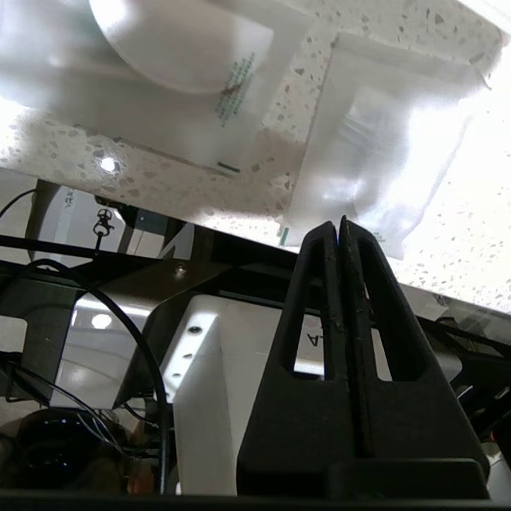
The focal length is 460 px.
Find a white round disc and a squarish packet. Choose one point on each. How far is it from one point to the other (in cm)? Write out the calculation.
White round disc: pixel (172, 42), depth: about 15.7 cm
Squarish packet: pixel (129, 86), depth: about 16.5 cm
Difference in the image plane: about 2.1 cm
Depth difference = 16.5 - 15.7 = 0.8 cm
Distance = sqrt(difference in the image plane^2 + depth difference^2) = sqrt(2.1^2 + 0.8^2) = 2.2 cm
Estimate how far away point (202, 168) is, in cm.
19.6
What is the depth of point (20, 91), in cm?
16.1
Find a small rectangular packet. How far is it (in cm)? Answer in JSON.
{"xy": [377, 148], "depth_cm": 20.1}
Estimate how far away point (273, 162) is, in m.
0.201
